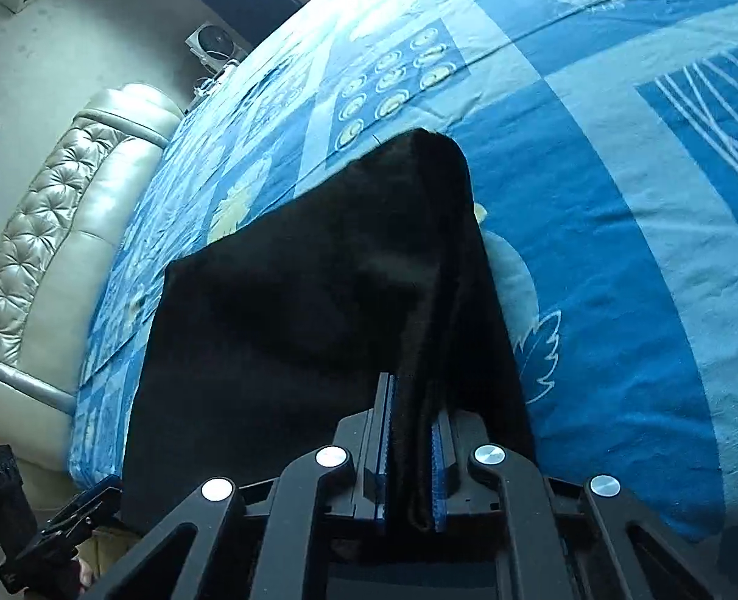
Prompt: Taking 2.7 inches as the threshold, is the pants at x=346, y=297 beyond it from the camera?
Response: yes

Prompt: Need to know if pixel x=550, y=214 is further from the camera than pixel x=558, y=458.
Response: yes

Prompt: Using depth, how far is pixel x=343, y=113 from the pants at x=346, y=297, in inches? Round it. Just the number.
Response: 10

